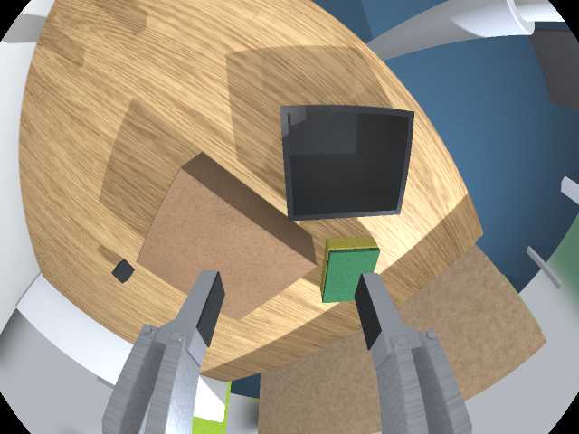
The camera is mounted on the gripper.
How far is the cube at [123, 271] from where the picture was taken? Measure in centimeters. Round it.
26cm.
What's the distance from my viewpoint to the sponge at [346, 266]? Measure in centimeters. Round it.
24cm.
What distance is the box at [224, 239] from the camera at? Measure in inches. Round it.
7in.
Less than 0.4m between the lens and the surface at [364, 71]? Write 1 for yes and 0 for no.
1
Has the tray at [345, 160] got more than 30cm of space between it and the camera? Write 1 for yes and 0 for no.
0
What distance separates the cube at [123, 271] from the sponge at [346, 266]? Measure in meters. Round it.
0.34m.
